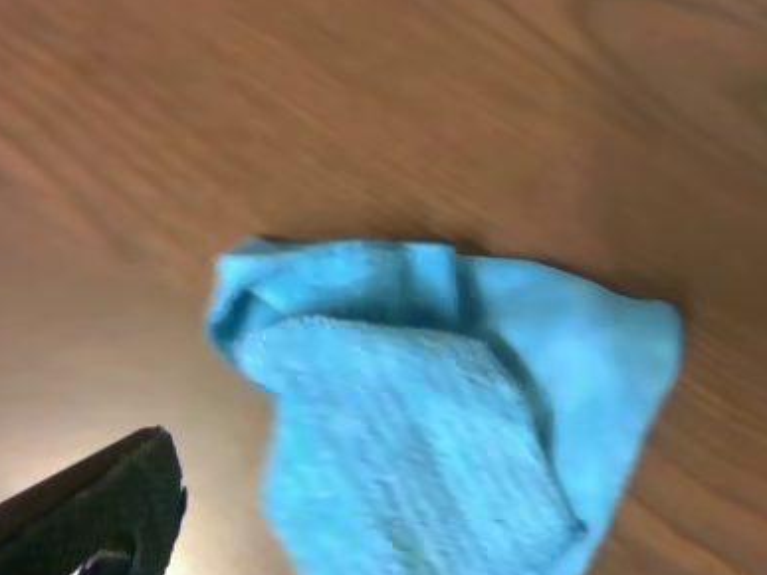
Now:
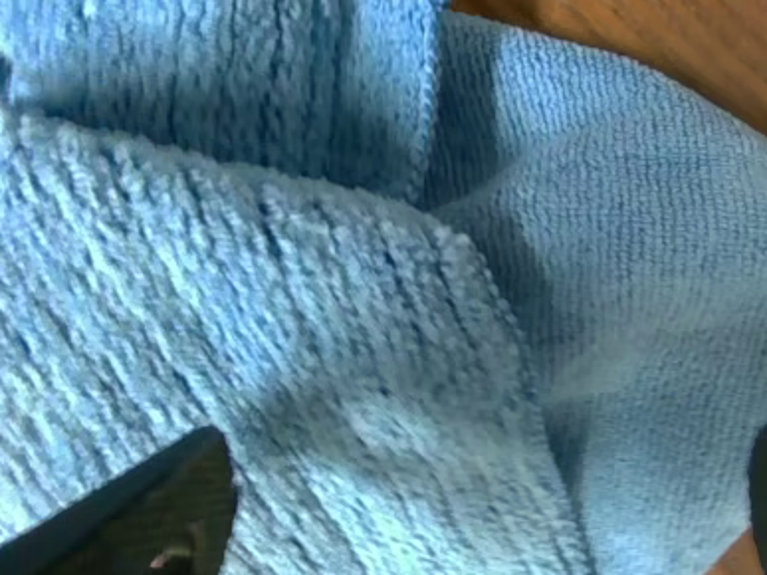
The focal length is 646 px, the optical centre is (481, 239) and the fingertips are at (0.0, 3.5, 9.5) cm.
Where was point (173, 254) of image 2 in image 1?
[387, 360]
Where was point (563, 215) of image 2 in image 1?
[517, 327]
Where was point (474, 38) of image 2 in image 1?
[463, 264]
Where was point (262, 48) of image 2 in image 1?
[378, 284]
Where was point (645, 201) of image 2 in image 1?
[549, 317]
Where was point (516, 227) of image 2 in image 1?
[500, 335]
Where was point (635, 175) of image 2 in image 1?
[542, 307]
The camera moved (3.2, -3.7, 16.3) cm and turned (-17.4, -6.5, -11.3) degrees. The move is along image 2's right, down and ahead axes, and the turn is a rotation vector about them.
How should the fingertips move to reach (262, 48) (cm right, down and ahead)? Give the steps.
In image 1: (378, 284)
Lens distortion: small
Corrected for the turn = (378, 284) rotated by (17.4, 6.5, 11.3) degrees = (463, 72)
Parallax in x = 463 - 262 = 201 px
Pixels from centre = 463 - 481 = -18 px
Depth = (focal length * move right - pixels from centre * move ahead) / parallax = (646 * 3.2 - (-18) * 16.3) / 201 = (2067.2 - (-293.4)) / 201 = 2360.6 / 201 = 11.7 cm
Right of the camera = (x - centre x) * depth / focal length = (262 - 481) * 11.7 / 646 = -4.0 cm
Down from the camera = (y - centre y) * depth / focal length = (48 - 239) * 11.7 / 646 = -3.5 cm
Offset = (right, down, depth) - fingertips = (-4.0, -3.5, 11.7) - (0.0, 3.5, 9.5) = (-4.0, -7.0, 2.2) cm
Between the fingers? no
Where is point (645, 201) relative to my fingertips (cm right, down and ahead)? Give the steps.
In image 1: (549, 317)
Lens distortion: small
Corrected for the turn = (549, 317) rotated by (17.4, 6.5, 11.3) degrees = (628, 140)
Parallax in y = 140 - 201 = -61 px
Pixels from centre = 140 - 239 = -99 px
Depth = (focal length * move down - pixels from centre * move ahead) / parallax = (646 * (-3.7) - (-99) * 16.3) / (-61) = (-2390.2 - (-1613.7)) / (-61) = -776.5 / (-61) = 12.7 cm
Right of the camera = (x - centre x) * depth / focal length = (645 - 481) * 12.7 / 646 = 3.2 cm
Down from the camera = (y - centre y) * depth / focal length = (201 - 239) * 12.7 / 646 = -0.7 cm
Offset = (right, down, depth) - fingertips = (3.2, -0.7, 12.7) - (0.0, 3.5, 9.5) = (3.2, -4.2, 3.2) cm
Between the fingers? no
